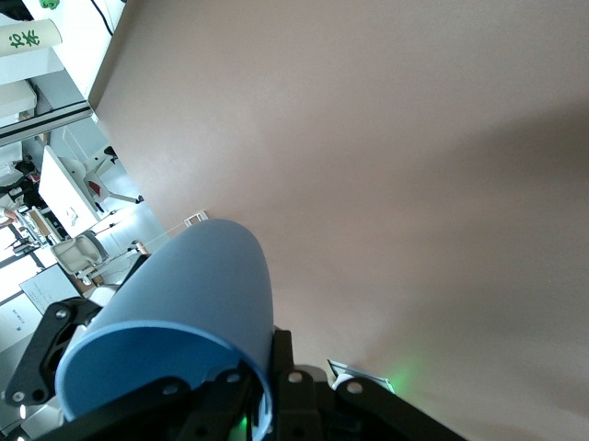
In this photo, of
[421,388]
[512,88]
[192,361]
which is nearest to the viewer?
[192,361]

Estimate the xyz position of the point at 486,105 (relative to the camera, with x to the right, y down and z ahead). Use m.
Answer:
(0.194, -0.120, 0.362)

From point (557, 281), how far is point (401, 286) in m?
0.227

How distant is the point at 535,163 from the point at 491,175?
4.4 centimetres

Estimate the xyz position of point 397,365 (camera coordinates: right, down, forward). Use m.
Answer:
(0.206, 0.294, 0.727)

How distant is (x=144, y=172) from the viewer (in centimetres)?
112.8

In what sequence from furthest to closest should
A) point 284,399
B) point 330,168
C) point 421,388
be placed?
point 421,388
point 330,168
point 284,399

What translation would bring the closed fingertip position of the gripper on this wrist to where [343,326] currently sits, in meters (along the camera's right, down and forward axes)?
(0.115, 0.174, 0.631)

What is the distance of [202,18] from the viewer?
0.577 meters

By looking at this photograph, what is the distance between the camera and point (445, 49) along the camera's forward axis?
360 mm

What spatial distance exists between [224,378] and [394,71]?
1.291 feet

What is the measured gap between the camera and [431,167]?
442 mm

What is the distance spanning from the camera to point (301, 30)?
1.519 ft

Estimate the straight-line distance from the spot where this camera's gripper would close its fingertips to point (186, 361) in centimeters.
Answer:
5.0

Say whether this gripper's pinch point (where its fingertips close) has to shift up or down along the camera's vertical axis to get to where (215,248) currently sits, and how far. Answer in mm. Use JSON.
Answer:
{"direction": "up", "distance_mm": 48}

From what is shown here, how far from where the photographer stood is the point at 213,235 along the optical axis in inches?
6.82

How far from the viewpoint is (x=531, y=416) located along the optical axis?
54.9 cm

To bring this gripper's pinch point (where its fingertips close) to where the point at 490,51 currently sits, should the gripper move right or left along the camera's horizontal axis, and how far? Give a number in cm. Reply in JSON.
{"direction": "right", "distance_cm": 19.4}

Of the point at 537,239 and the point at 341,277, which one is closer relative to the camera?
the point at 537,239

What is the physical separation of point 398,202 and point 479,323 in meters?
0.219

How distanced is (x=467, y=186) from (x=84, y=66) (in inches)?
42.17

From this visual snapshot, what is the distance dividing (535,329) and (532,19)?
36.9cm

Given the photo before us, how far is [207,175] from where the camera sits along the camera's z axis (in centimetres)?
84.8

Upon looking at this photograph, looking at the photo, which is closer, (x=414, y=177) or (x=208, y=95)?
(x=414, y=177)

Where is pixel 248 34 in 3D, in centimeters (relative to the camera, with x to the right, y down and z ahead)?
(-7.2, -28.0, 52.8)

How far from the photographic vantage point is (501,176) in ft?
1.278

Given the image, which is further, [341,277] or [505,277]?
[341,277]
